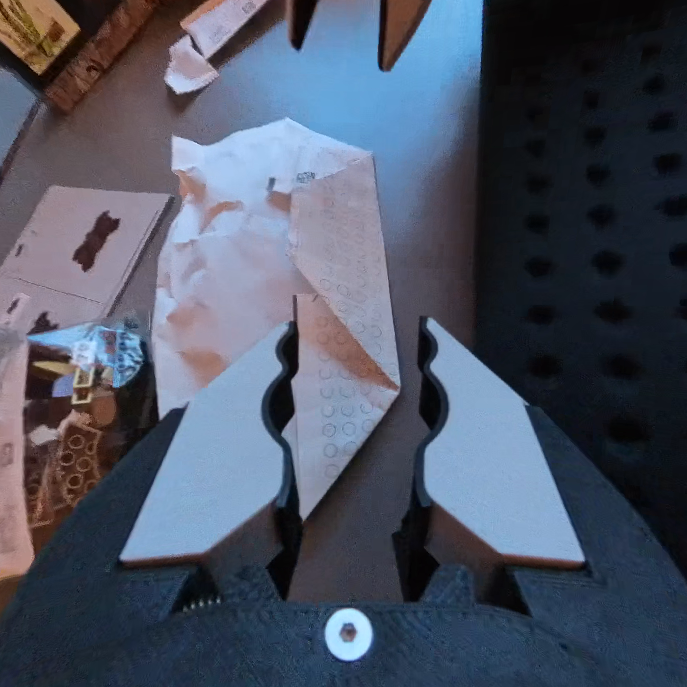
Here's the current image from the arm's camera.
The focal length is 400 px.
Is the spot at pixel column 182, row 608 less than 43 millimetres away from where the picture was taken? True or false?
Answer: false
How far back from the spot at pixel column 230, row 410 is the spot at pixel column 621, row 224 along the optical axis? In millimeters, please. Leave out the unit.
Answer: 56
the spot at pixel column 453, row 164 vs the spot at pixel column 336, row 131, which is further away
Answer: spot at pixel column 336, row 131
